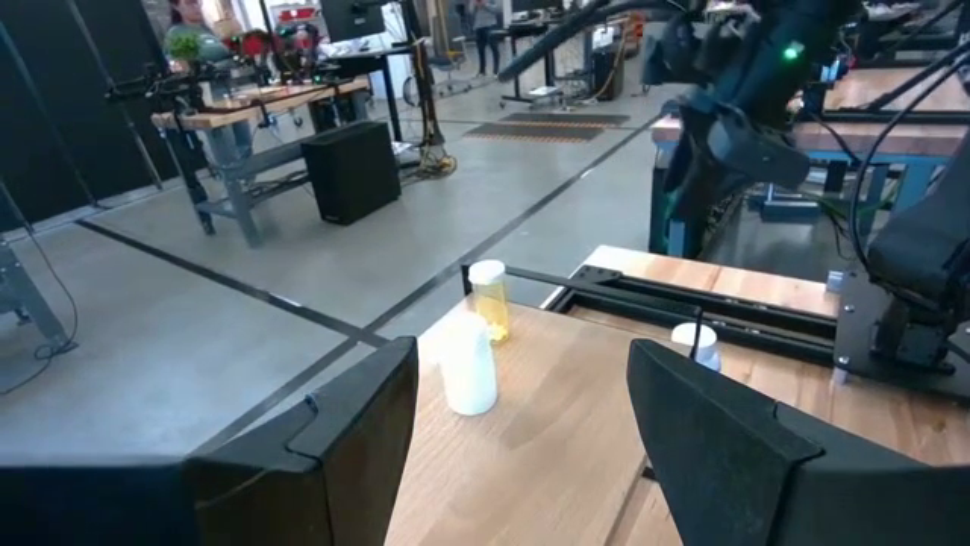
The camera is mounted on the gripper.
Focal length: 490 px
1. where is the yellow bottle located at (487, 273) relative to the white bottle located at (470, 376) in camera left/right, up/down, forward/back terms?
1.0 centimeters right; 6.4 centimeters up; 5.6 centimeters forward
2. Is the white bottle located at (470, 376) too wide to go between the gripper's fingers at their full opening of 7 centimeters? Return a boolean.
False
